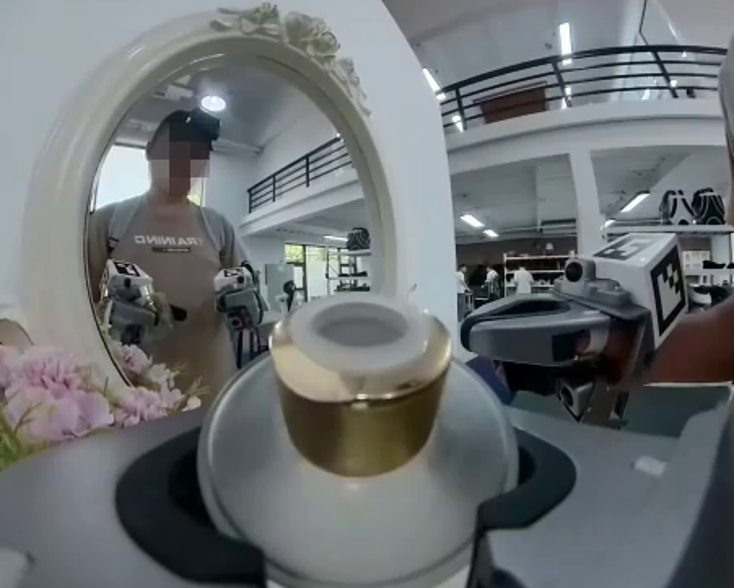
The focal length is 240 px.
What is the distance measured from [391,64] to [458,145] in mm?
2464

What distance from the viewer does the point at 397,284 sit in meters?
0.48

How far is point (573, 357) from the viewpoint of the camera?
138mm

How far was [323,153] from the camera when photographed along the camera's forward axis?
4140 millimetres

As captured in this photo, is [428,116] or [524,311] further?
[428,116]

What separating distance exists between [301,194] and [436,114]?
3922mm

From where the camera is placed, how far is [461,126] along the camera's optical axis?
102.67 inches

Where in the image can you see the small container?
[353,443]

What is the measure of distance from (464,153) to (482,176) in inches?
18.78

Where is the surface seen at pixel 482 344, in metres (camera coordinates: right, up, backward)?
(0.079, -0.035, -0.159)

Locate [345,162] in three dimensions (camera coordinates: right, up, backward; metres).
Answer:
(-0.351, 2.287, -3.904)

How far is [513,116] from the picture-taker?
2.24 m

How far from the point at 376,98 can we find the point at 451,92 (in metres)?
3.36

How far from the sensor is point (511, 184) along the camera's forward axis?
10.078 feet

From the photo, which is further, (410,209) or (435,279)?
(435,279)

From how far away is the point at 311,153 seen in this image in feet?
14.01

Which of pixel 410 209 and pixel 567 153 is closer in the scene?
pixel 410 209

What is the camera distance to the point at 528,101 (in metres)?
2.10
